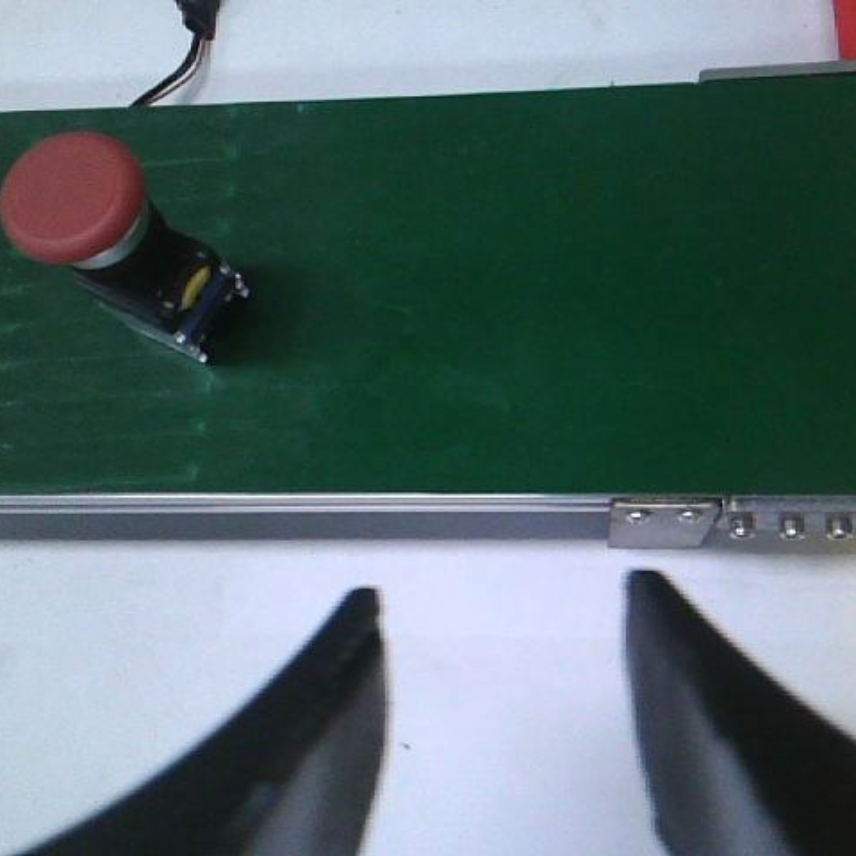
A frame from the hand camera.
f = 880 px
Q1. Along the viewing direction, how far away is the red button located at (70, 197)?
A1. 21.9 centimetres

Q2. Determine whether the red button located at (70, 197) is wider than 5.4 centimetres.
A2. no

